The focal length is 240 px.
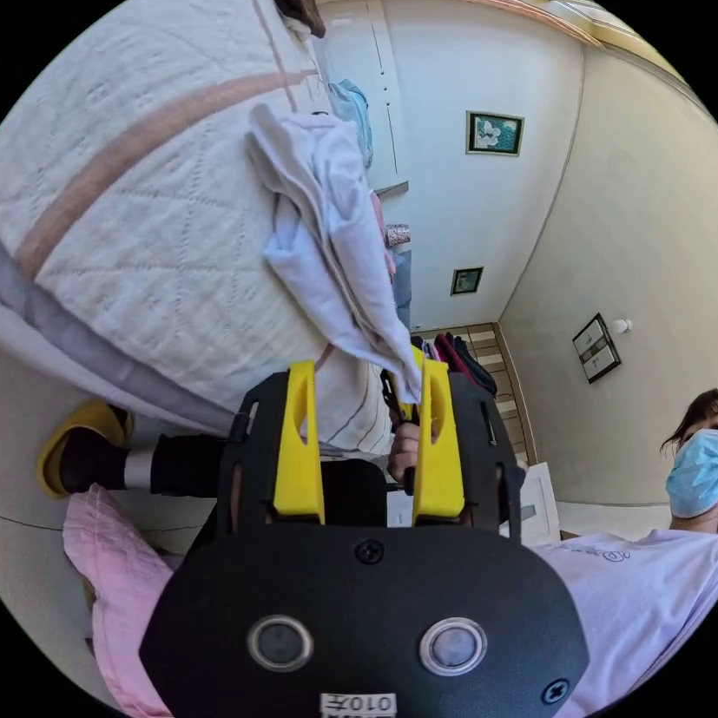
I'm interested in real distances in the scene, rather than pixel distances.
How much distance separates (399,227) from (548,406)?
334.8 cm

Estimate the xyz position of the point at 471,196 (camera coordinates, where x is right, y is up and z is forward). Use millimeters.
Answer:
(1292, 1871, 2271)

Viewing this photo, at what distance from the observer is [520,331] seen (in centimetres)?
370.7

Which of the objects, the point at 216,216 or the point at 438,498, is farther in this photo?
the point at 216,216

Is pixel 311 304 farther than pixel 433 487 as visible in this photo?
Yes

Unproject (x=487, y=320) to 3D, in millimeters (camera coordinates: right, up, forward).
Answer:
(2612, 787, 4539)

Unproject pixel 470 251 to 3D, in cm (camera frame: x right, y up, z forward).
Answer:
(155.4, 150.2, 300.5)

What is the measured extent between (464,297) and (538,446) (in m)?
2.87

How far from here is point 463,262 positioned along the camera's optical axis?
3198 mm

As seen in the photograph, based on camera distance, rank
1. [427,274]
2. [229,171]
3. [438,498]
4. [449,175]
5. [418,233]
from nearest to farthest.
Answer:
1. [438,498]
2. [229,171]
3. [449,175]
4. [418,233]
5. [427,274]

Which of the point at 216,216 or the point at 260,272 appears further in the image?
the point at 260,272

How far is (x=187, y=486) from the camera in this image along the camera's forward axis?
1.170 ft

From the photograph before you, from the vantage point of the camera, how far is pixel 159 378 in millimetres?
112

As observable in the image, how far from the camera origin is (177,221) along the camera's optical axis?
7.3 centimetres

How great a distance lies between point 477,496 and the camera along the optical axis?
0.06m

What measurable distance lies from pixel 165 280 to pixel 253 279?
50mm

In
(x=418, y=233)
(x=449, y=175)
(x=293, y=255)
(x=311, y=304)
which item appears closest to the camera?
(x=293, y=255)

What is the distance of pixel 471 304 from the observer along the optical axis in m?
4.06

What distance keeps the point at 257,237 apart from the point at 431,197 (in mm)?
2932

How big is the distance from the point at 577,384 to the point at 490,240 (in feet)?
7.30

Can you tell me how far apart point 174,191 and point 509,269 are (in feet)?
13.99

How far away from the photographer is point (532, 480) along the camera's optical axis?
2124 mm

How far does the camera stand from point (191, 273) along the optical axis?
9.3cm
